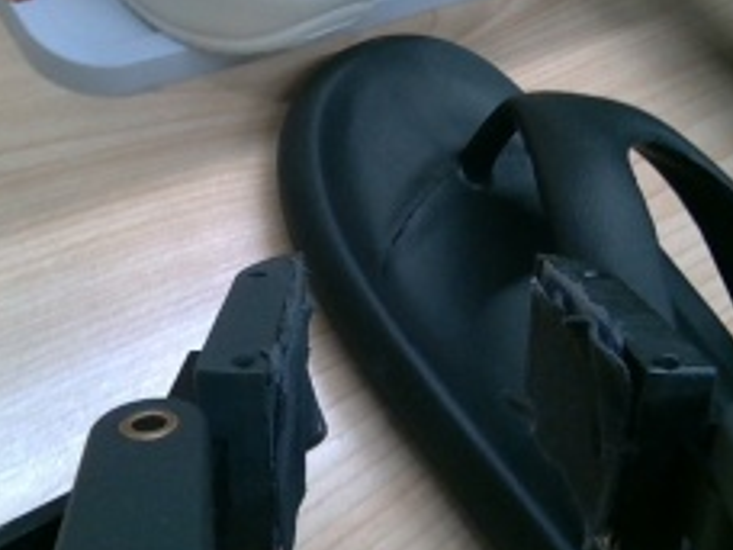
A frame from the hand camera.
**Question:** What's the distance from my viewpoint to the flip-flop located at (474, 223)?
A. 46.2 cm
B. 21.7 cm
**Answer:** B

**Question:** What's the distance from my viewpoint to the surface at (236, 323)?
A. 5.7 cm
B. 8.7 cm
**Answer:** B

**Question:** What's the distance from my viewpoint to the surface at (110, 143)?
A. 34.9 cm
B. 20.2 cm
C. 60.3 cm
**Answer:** B

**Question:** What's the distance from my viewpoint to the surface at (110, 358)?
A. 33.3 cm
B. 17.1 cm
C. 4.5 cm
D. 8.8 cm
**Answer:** B

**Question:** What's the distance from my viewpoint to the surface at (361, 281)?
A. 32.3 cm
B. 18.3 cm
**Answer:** B

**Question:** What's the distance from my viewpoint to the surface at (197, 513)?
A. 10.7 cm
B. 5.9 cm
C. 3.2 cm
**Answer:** B

